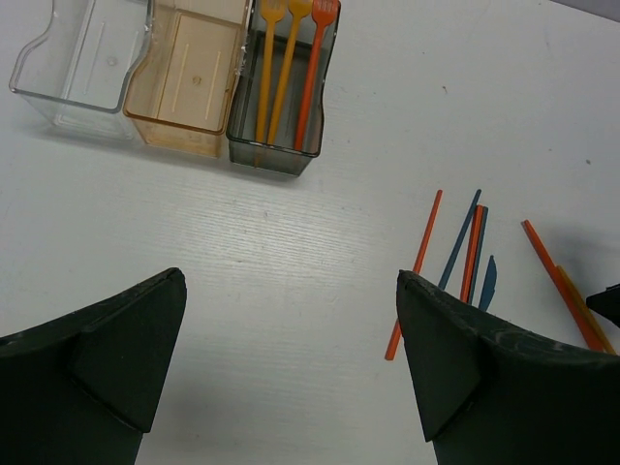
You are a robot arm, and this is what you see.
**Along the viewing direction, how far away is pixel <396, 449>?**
~360 millimeters

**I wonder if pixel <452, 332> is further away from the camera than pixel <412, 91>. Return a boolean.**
False

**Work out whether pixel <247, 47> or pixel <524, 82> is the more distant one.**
Pixel <524, 82>

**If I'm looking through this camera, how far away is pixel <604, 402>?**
~49 millimeters

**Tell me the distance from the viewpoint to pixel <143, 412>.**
~112 millimeters

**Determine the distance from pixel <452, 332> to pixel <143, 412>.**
~91 millimeters

